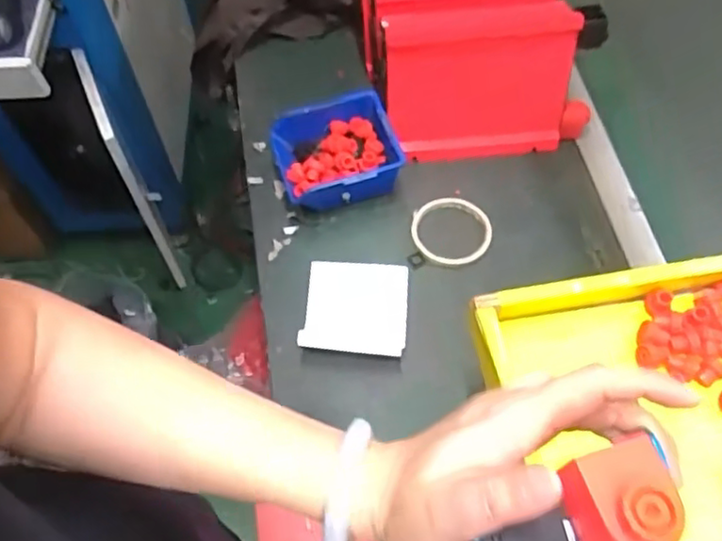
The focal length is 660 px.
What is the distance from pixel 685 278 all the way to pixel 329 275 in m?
0.336

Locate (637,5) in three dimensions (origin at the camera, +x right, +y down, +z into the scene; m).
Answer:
(0.436, -0.418, 1.036)

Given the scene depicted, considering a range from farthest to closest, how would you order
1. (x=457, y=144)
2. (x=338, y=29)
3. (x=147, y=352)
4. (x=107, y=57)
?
(x=107, y=57) → (x=338, y=29) → (x=457, y=144) → (x=147, y=352)

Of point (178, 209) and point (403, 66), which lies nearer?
point (403, 66)

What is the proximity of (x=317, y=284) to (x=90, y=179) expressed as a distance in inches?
29.34

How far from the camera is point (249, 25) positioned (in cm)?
87.3

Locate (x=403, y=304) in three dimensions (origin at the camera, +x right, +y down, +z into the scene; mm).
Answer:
(44, 35, 679)

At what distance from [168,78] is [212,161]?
213 millimetres

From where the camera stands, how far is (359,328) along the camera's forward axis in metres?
0.659

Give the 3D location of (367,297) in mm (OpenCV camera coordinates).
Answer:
(6, 28, 678)

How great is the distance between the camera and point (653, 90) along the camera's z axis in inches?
45.45

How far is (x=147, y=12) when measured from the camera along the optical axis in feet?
4.463

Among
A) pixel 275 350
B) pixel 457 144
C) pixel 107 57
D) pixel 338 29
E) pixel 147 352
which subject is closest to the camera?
pixel 147 352

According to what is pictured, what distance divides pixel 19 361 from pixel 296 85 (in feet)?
2.011

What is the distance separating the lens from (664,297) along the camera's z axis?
0.537 meters

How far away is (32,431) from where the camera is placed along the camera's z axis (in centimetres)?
31.7

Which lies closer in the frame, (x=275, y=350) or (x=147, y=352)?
(x=147, y=352)

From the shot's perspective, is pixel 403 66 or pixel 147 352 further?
pixel 403 66

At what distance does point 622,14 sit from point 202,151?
97.1cm

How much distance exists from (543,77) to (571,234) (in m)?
0.178

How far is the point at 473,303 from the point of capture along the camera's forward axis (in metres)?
0.533

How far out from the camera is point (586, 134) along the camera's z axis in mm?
761

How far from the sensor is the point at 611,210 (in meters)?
0.713
